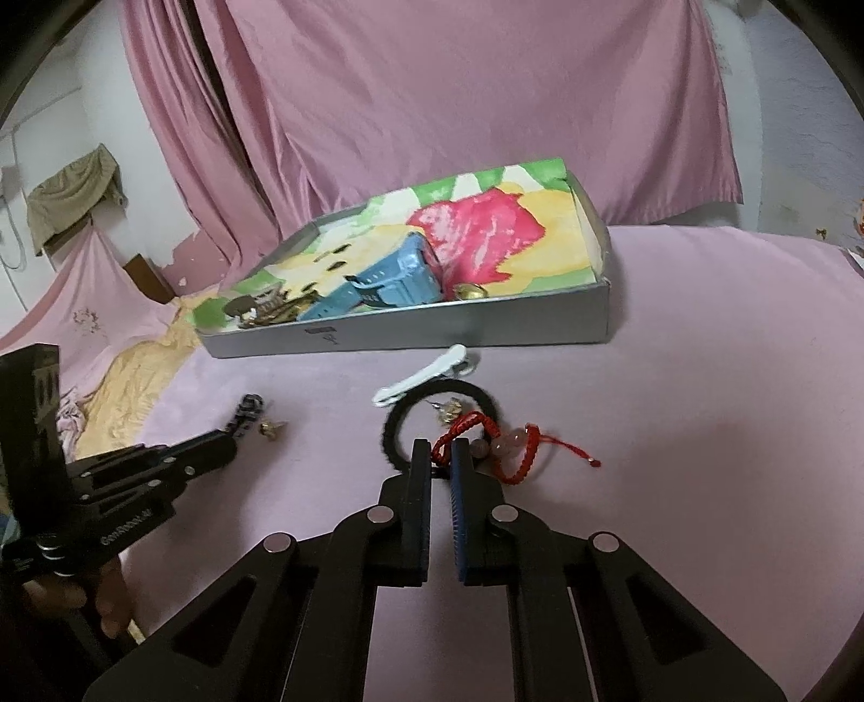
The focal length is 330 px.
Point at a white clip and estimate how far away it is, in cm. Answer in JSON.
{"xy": [454, 364], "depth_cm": 16.6}
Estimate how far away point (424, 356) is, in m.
0.189
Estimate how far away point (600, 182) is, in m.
0.749
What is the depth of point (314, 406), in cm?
18.8
